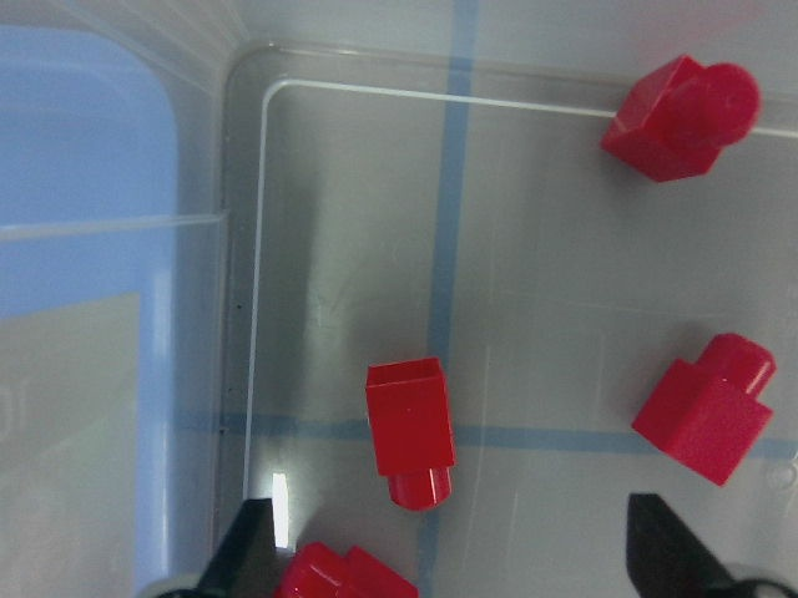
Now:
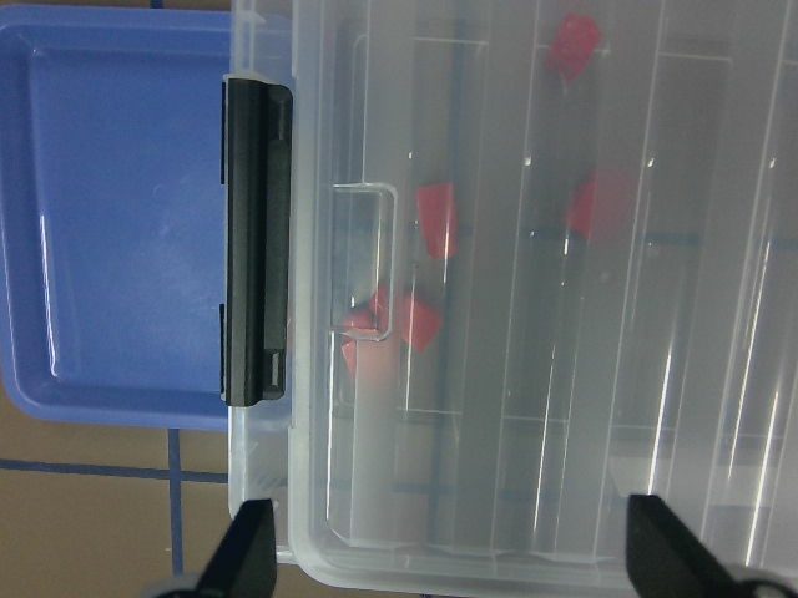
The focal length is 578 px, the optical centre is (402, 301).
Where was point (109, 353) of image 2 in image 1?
out of view
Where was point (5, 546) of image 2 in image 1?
out of view
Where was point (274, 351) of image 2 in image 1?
out of view
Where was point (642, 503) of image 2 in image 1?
on the gripper
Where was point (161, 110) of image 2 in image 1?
out of view
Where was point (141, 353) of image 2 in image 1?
out of view
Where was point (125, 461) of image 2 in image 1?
out of view
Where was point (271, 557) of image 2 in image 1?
on the gripper
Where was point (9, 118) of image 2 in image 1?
out of view
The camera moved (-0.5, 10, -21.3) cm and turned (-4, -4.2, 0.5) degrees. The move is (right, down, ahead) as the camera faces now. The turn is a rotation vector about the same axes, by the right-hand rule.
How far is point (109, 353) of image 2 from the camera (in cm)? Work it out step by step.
Match in image 1: out of view, so can't triangulate
Estimated depth ≈ 50.2 cm
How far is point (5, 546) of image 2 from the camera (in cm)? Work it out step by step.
Match in image 1: out of view, so can't triangulate
Estimated depth ≈ 55.1 cm
